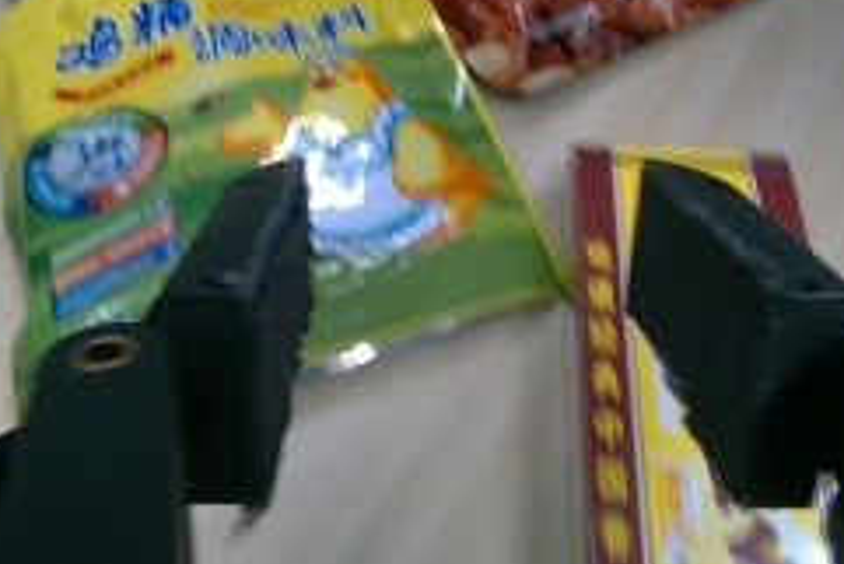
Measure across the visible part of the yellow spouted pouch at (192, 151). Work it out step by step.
Actual size ≈ 14.2 cm
Endpoints: (3, 214), (459, 64)
Apparent size = sqrt((459 - 3)^2 + (214 - 64)^2) = 480 px
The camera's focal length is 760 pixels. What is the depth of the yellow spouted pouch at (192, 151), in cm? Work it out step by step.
Distance = focal length * actual size / apparent size = 760 * 14.2 / 480 = 22.5 cm
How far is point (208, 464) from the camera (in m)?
0.074
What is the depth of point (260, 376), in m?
0.073
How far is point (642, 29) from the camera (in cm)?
26.0
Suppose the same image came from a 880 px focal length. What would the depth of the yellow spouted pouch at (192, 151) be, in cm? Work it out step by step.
Distance = focal length * actual size / apparent size = 880 * 14.2 / 480 = 26.0 cm
